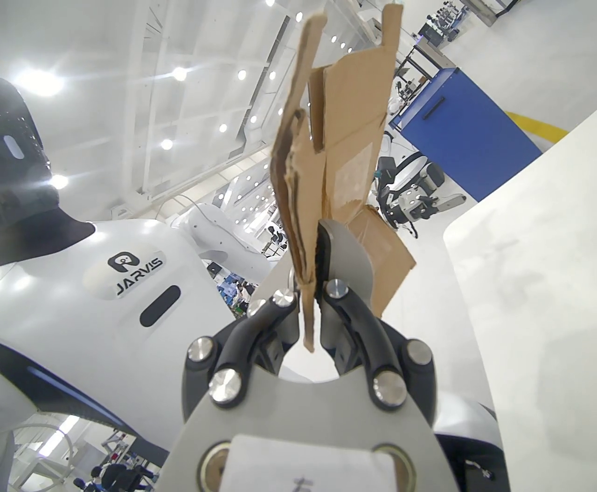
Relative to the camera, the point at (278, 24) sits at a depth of 15.3 ft.
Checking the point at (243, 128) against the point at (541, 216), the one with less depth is the point at (541, 216).
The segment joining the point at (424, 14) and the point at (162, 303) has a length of 24.4 ft.
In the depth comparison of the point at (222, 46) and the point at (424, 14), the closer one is the point at (222, 46).
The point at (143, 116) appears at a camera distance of 12.8 ft.
